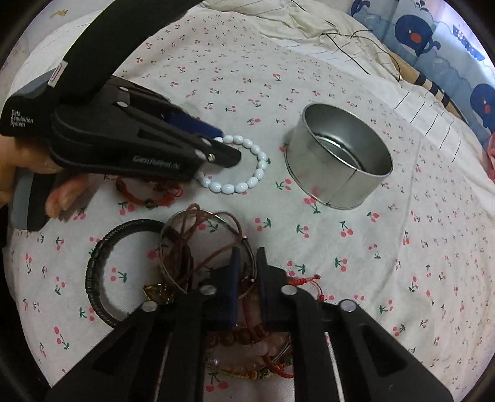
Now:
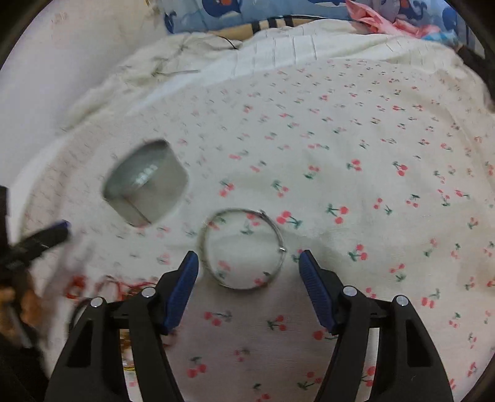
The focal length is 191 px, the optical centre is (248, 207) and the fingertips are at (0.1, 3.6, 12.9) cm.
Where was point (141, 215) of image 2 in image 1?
[332, 194]
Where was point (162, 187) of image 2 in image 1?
[362, 184]
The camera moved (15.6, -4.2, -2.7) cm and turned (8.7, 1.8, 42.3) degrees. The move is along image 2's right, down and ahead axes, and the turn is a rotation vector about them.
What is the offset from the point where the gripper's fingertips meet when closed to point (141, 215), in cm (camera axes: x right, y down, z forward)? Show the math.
Match in image 1: (332, 194)
Lens distortion: too large to triangulate
Depth by eye ~ 17.5 cm
Right of the camera ~ -11.0 cm
Down from the camera ~ 0.9 cm
From the fingertips = (right, down, depth) - fingertips = (-11.0, 0.9, 17.5) - (0.1, 3.6, 12.9) = (-11.1, -2.7, 4.6) cm
Is that point where the fingertips would close? no
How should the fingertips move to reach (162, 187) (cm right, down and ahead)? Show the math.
Match in image 1: (362, 184)
Lens distortion: too large to triangulate
Depth by eye ~ 17.3 cm
Right of the camera ~ -8.4 cm
Down from the camera ~ -1.9 cm
From the fingertips = (right, down, depth) - fingertips = (-8.4, -1.9, 17.3) - (0.1, 3.6, 12.9) = (-8.5, -5.5, 4.4) cm
Is that point where the fingertips would close? no
